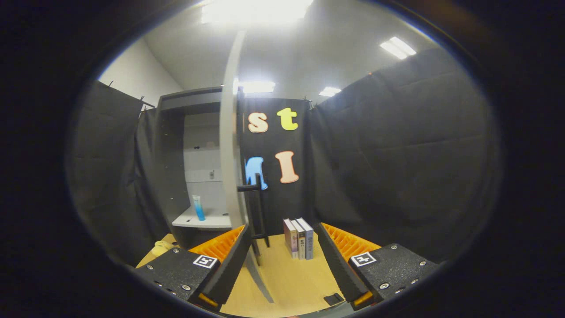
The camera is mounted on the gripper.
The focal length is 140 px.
Query: Given the surface at (339, 232) and the surface at (294, 194), return the one closer to the camera.
Result: The surface at (339, 232).
Query: Depth to the surface at (351, 226), please. [feet]
Result: 3.0 feet.
Query: Distance of the surface at (339, 232) relative to the surface at (282, 206)? [feet]
Result: 3.9 feet.
Query: If you measured from the camera, would the surface at (315, 175) or the surface at (309, 266) be closer?
Result: The surface at (309, 266).
